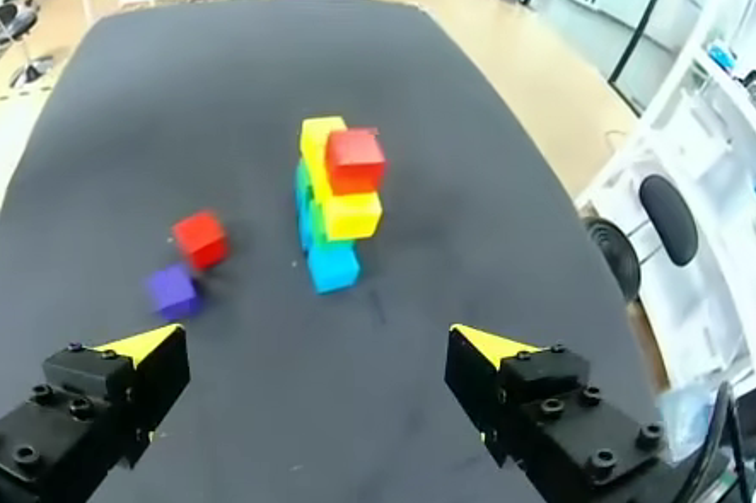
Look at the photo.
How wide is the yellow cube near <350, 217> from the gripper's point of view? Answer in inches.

1.5 inches

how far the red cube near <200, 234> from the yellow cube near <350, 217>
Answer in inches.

4.7 inches

